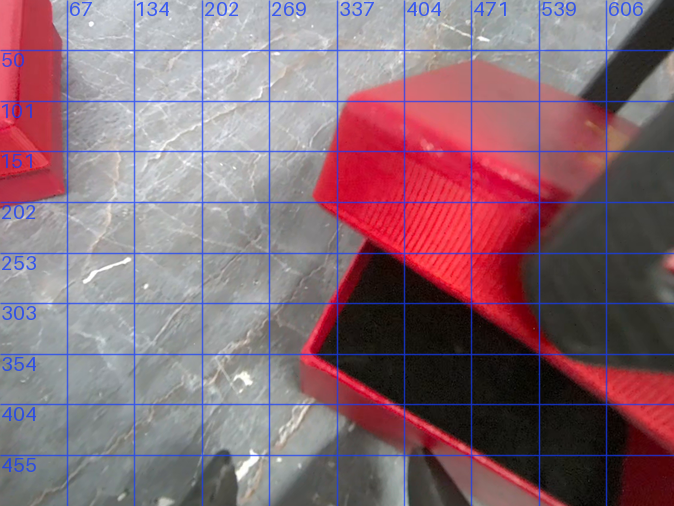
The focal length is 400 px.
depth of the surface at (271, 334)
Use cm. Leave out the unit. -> 12.7
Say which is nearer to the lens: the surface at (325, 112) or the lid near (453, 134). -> lid near (453, 134)
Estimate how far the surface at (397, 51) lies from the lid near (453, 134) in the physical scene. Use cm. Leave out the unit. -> 15.2
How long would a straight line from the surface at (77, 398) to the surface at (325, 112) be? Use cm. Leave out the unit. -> 13.1
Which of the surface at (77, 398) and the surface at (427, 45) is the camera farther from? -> surface at (427, 45)
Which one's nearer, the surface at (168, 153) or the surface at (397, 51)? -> surface at (168, 153)
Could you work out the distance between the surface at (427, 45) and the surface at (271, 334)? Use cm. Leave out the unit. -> 15.1
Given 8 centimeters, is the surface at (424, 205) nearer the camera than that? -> Yep.
